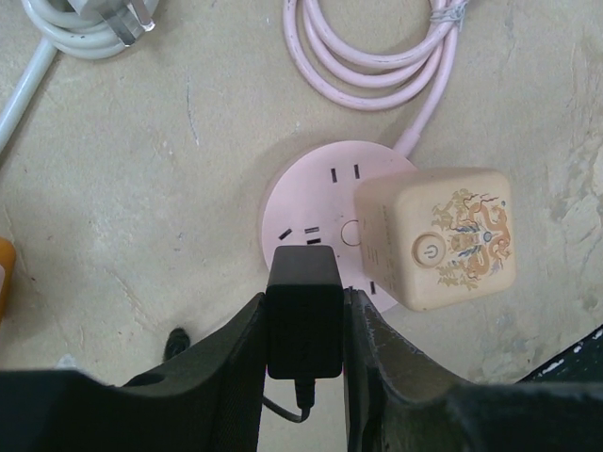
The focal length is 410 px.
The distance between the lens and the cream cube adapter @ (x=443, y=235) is 16.4 centimetres.
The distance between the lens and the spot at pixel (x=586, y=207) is 27.5 centimetres.
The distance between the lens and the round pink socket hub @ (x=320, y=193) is 21.4 centimetres.
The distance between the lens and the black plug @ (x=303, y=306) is 12.9 centimetres.
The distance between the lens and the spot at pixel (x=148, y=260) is 23.5 centimetres.
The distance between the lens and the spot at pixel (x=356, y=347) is 9.1 centimetres.
